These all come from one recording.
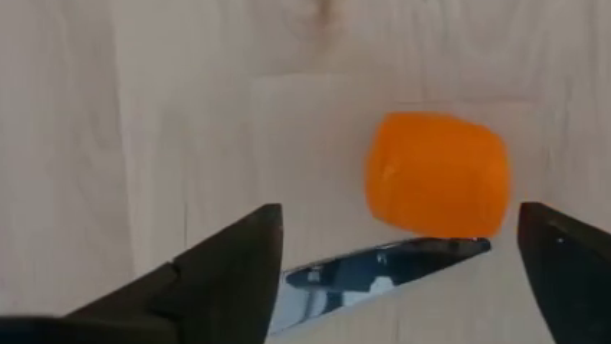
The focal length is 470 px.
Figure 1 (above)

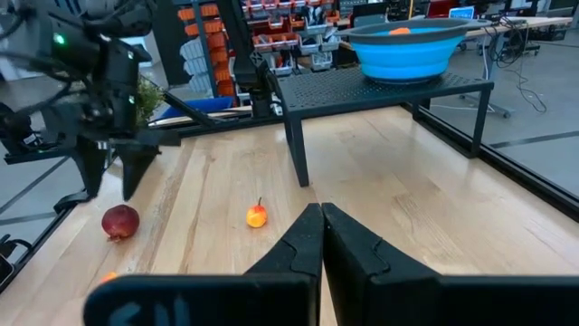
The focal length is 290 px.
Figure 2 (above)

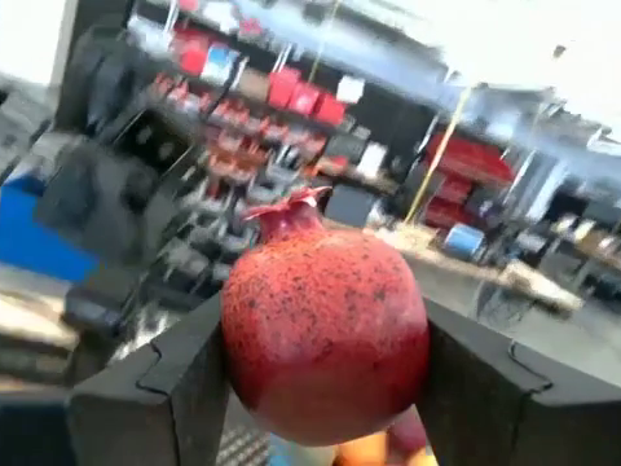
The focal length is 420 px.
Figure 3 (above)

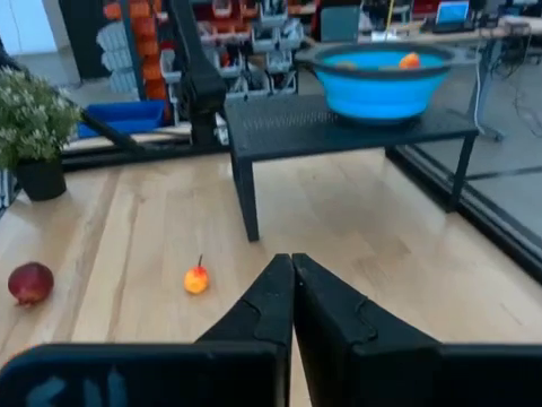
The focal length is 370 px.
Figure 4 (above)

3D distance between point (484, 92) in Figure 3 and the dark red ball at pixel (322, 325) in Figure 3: 5.508 m
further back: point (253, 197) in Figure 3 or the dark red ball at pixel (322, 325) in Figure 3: point (253, 197) in Figure 3
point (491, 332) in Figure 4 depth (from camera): 0.382 m
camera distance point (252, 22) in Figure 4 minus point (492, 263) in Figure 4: 1.727 m
